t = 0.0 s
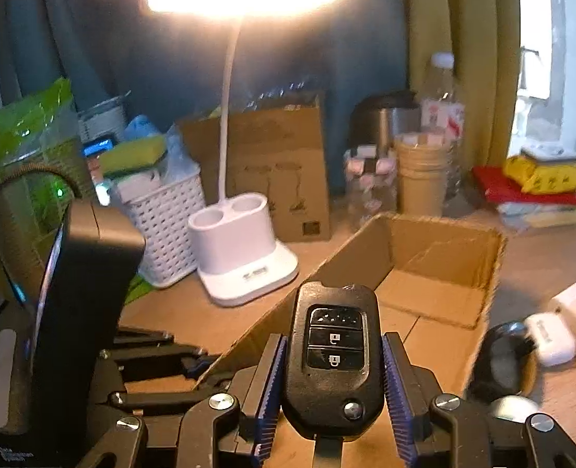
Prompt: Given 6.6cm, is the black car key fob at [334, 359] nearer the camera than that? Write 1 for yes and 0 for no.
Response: 0

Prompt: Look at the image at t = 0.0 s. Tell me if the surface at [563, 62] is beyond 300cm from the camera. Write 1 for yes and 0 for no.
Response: 0

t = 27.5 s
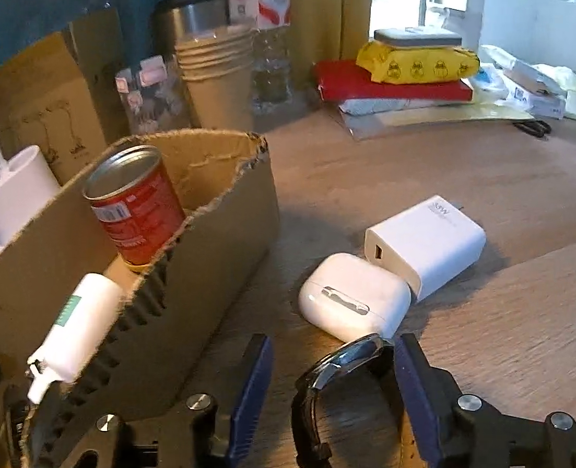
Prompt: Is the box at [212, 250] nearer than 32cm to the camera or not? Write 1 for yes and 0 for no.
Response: 1

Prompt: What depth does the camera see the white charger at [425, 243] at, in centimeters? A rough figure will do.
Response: 16cm.

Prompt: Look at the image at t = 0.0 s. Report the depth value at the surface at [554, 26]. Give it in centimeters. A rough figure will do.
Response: 121cm.

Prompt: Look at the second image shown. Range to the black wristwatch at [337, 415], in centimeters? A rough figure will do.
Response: 13cm.

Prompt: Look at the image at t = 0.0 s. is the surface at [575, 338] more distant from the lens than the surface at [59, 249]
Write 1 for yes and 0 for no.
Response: 1

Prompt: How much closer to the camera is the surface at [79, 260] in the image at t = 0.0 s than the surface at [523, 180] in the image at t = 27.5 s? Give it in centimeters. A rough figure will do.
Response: 15cm.

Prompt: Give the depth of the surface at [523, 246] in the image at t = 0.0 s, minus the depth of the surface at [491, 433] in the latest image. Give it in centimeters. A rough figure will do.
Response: 27cm.

